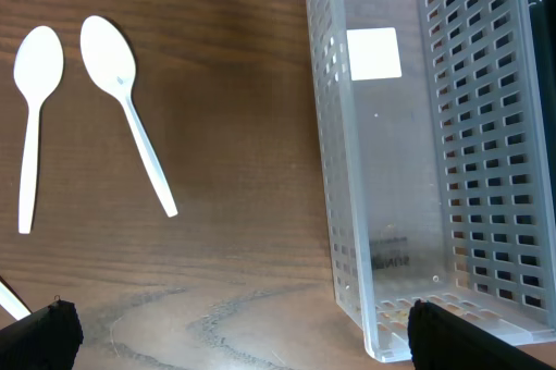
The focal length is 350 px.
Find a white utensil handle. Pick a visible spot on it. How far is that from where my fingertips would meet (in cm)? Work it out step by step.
Where the fingertips would meet: at (236, 321), depth ~ 9.5 cm
White utensil handle: at (151, 163), depth ~ 29.1 cm
Forward = object depth - fingertip depth = 29.1 - 9.5 = 19.6 cm
Right of the fingertips ~ -7.2 cm
Down from the fingertips ~ -6.1 cm
Straight-line distance = sqrt(forward**2 + right**2 + down**2) = sqrt(19.6**2 + (-7.2)**2 + (-6.1)**2) = 21.8 cm
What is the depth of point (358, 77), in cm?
30.8
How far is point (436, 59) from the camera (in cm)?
30.5
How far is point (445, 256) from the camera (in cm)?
30.8
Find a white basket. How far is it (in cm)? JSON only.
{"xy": [441, 211], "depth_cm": 31.0}
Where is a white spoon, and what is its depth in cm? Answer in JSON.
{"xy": [108, 56], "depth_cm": 28.9}
